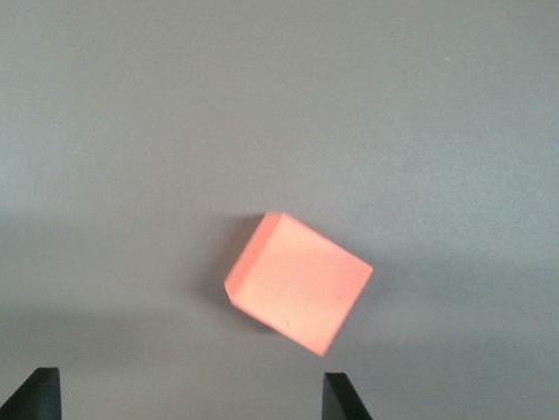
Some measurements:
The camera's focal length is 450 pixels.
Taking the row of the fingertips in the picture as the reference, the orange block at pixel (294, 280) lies above it.
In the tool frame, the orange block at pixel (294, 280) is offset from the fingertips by 5.2 centimetres right, 2.3 centimetres up and 9.2 centimetres forward.
